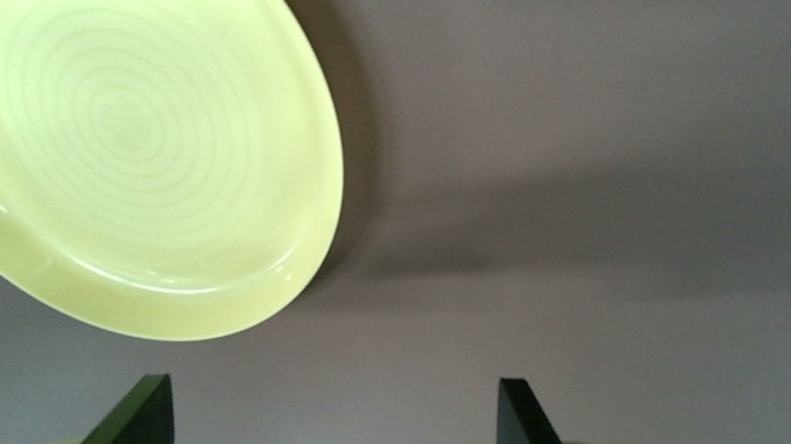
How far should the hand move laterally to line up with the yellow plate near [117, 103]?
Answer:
8.2 centimetres to the left
